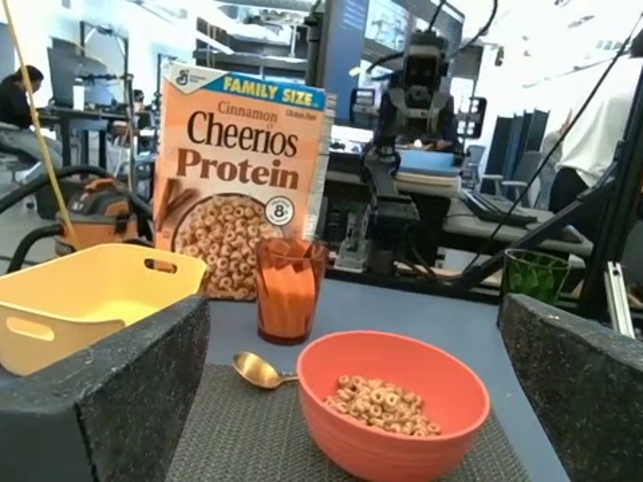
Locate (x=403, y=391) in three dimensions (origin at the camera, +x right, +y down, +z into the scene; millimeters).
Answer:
(77, 141, 403)

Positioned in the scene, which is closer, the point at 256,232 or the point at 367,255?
the point at 256,232

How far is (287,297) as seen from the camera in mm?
491

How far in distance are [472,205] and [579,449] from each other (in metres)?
1.171

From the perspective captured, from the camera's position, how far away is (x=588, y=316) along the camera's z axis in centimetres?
71.9

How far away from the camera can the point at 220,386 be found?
413 mm

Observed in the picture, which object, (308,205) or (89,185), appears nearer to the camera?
(308,205)

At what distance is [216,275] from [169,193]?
127mm

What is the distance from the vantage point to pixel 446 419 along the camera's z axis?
0.362 m

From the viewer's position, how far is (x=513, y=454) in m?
0.365

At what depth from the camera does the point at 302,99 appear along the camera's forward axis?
0.560 m

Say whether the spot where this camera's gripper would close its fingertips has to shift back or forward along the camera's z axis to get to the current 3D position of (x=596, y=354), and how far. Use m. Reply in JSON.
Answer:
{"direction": "back", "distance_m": 0.032}

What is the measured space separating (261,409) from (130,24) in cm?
500.4

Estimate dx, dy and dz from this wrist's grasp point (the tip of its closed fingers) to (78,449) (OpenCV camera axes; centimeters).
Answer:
(-4.2, 0.7, -5.3)

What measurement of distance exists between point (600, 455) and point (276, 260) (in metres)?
0.417

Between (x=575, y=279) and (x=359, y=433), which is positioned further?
(x=575, y=279)

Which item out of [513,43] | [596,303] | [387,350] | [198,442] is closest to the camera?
[198,442]

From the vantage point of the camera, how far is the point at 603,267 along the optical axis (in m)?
0.707

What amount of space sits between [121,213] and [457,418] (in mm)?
2519

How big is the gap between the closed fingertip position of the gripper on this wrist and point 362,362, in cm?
31.6

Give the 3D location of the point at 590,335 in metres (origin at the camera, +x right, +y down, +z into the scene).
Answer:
(0.053, 0.019, 0.085)

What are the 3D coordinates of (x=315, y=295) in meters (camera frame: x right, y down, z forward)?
(-0.007, 0.064, 0.510)

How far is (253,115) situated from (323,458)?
15.93 inches

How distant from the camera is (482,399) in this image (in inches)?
12.86

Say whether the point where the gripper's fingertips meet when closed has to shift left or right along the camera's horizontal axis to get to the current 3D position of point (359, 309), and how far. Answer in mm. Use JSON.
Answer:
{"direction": "right", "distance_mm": 46}

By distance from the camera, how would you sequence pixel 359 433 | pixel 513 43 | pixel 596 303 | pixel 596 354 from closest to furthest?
pixel 596 354 < pixel 359 433 < pixel 596 303 < pixel 513 43

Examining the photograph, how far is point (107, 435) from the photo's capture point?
0.207 ft
